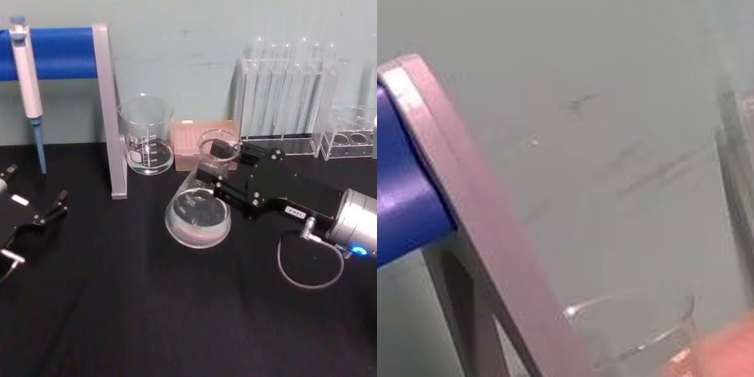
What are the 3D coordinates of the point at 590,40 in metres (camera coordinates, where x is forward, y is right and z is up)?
(0.526, 0.015, 0.100)

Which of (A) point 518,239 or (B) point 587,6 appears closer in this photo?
(A) point 518,239

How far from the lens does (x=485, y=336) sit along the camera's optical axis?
404 millimetres

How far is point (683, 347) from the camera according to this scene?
426mm

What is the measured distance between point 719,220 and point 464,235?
323 mm

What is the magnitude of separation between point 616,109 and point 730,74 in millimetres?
105

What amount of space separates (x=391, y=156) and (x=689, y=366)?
23.4cm

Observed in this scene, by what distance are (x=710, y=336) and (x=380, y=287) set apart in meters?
0.245

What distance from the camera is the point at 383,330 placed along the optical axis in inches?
17.47

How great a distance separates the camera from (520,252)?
303 millimetres

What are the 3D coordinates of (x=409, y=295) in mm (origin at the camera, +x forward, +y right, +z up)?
(452, -97, -67)

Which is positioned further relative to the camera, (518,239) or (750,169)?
(750,169)

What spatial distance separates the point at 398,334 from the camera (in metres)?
0.448

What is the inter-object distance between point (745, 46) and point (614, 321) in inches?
9.35

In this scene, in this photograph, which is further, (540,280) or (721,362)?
(721,362)

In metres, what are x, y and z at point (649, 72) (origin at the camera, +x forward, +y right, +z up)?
(0.549, 0.058, 0.081)

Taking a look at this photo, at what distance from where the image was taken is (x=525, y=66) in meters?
0.501

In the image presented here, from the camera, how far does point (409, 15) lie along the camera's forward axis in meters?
0.464

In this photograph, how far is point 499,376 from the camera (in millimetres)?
416

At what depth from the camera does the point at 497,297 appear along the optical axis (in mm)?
300

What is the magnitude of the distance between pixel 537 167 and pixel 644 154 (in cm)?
8.6
